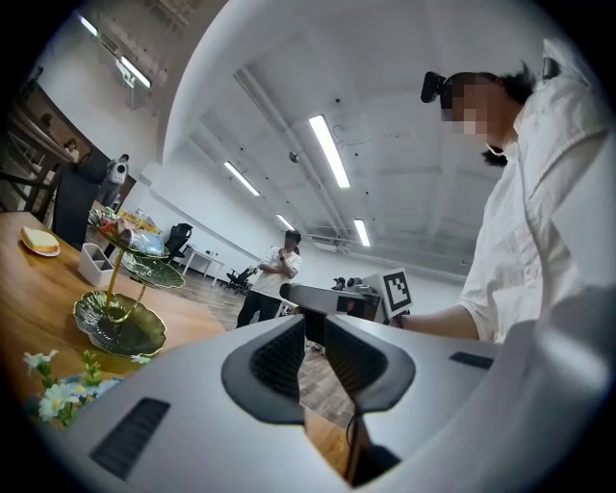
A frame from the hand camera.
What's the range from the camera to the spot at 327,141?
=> 1.627 meters.
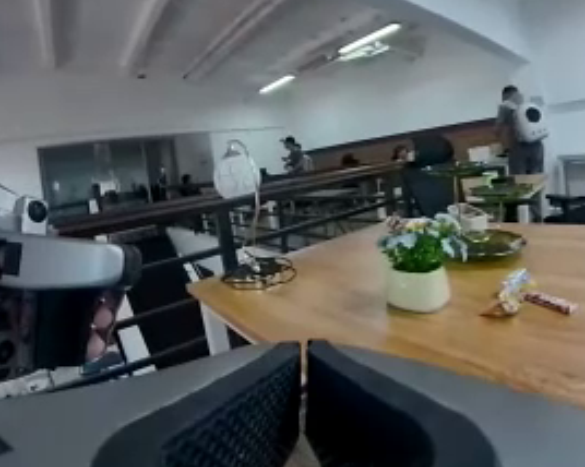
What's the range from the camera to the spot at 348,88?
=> 6.536 meters.
